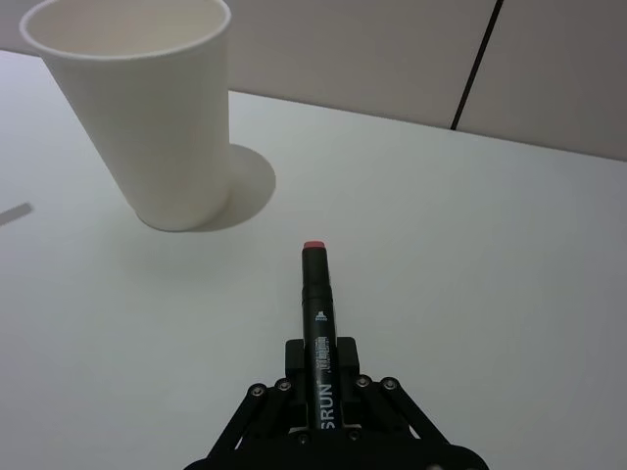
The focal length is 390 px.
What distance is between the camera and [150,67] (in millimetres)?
150

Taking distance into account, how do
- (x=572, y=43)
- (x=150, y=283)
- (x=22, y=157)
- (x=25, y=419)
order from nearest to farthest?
(x=25, y=419) → (x=150, y=283) → (x=572, y=43) → (x=22, y=157)

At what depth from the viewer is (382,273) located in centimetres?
22.3

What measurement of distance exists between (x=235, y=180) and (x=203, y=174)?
5.9 cm

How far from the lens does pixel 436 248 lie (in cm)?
23.6

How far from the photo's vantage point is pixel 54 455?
6.24 inches

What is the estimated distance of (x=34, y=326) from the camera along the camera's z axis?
19.4cm

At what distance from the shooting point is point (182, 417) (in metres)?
0.170

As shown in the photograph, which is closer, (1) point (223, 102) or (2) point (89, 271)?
(1) point (223, 102)

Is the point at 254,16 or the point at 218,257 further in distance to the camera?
the point at 254,16

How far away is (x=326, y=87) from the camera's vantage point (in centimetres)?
32.2

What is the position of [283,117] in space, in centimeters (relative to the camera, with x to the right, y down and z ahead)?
(-2.3, -10.0, 32.5)

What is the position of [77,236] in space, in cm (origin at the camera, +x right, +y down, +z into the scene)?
(-14.2, 0.1, 23.3)

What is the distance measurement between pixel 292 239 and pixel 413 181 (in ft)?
0.338

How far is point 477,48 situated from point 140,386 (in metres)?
0.296

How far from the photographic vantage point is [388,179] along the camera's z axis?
0.278 m

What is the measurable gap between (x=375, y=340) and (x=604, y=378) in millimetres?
113
